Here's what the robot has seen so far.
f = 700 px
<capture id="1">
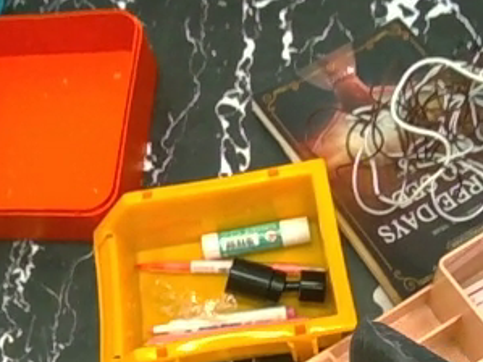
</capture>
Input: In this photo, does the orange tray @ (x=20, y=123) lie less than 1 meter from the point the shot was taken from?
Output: yes
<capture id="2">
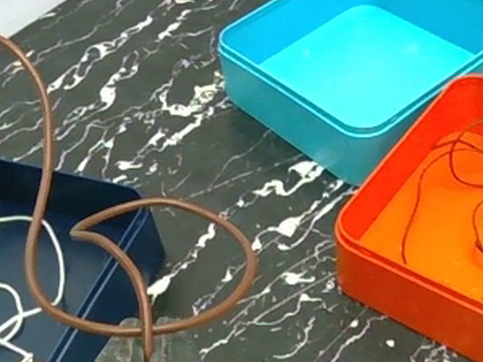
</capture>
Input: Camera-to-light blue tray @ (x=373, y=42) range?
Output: 0.671 meters
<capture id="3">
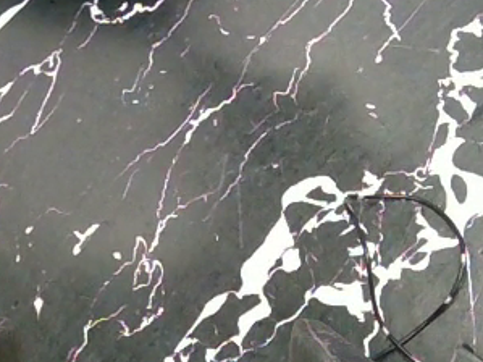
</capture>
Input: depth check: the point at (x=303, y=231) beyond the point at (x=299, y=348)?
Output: yes
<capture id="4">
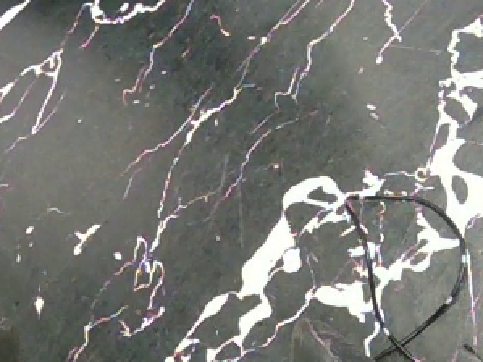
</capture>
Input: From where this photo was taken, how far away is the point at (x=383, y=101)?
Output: 0.249 meters
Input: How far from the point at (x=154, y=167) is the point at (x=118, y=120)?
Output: 0.031 meters
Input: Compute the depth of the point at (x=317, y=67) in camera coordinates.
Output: 0.265 meters
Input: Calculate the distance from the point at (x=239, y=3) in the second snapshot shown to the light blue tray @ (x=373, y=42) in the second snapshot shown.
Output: 0.158 meters
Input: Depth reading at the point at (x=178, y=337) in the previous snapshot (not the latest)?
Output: 0.254 meters
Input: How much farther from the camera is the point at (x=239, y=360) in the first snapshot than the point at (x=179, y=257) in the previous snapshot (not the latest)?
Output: 0.240 meters
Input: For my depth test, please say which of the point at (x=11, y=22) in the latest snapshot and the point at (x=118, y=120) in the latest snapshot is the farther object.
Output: the point at (x=11, y=22) in the latest snapshot
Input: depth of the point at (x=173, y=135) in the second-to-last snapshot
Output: 0.283 meters
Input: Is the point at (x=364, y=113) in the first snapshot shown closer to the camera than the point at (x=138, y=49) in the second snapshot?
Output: yes
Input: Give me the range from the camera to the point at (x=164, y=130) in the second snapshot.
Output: 0.627 meters
